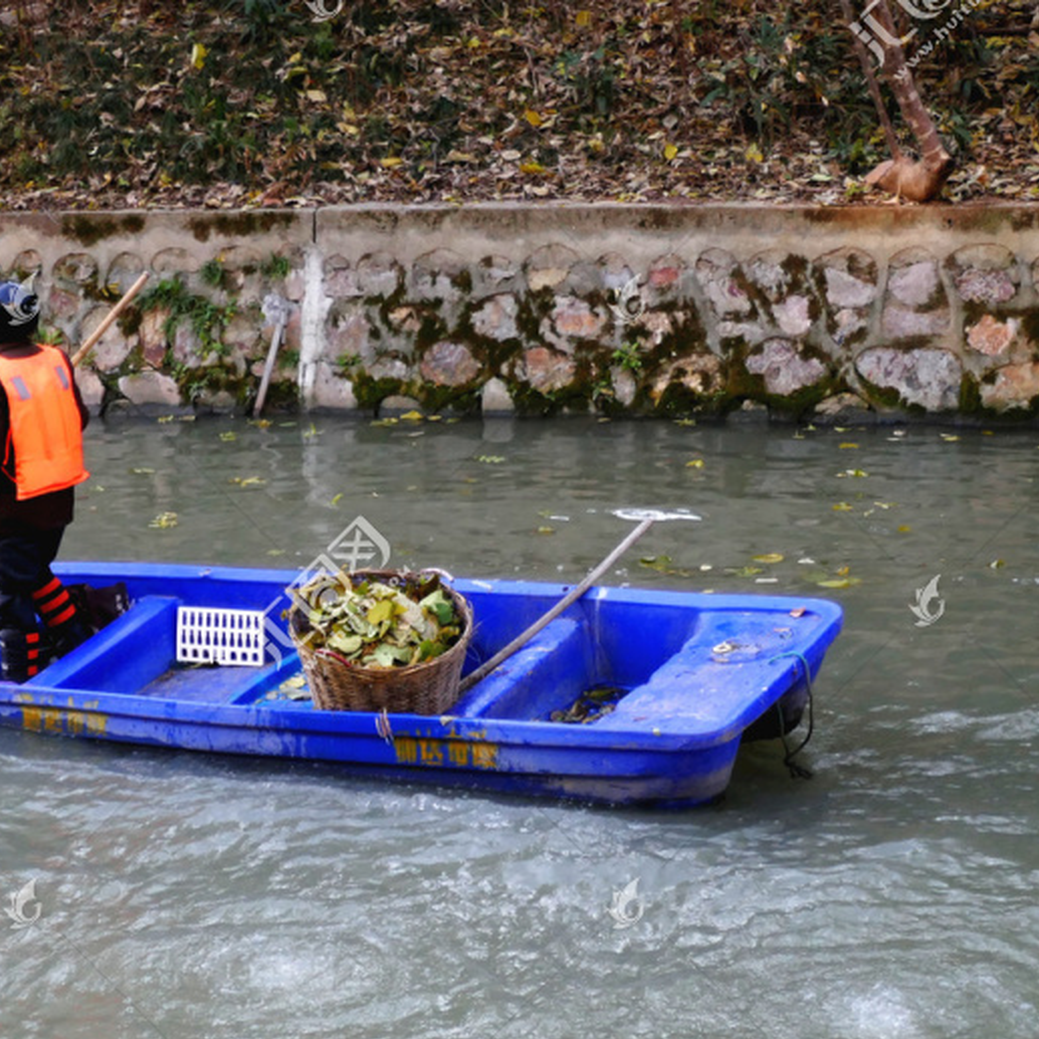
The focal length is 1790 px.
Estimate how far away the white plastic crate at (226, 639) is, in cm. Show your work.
Endpoints: (176, 634), (266, 638)
Actual size: about 38.1 cm
Size in pixels = sqrt((266 - 176)^2 + (638 - 634)^2) = 90 px
Depth = focal length * actual size / size in pixels = 1790 * 38.1 / 90 = 757.8 cm
